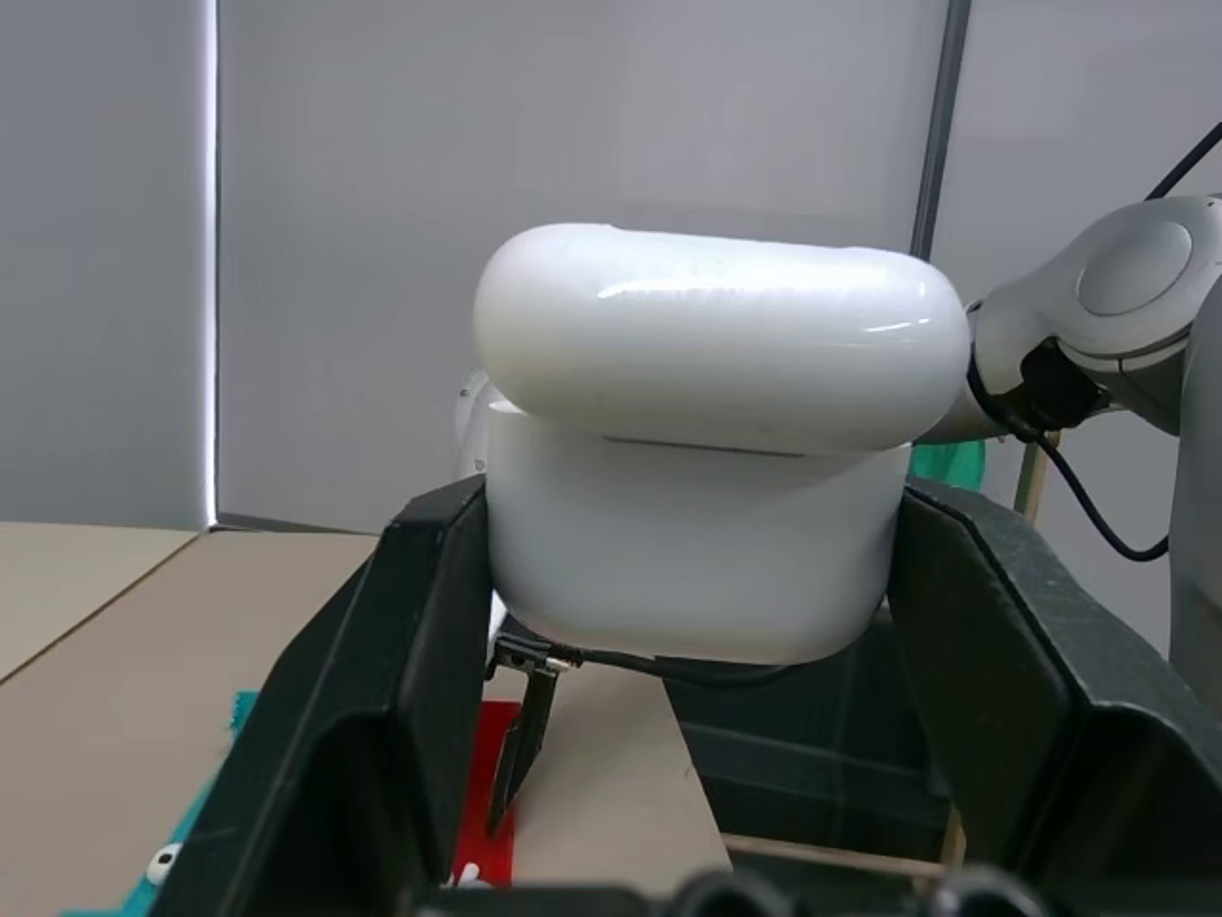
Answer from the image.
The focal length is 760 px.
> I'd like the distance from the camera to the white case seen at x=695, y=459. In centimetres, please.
8.6 centimetres
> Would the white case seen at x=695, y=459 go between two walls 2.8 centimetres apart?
no
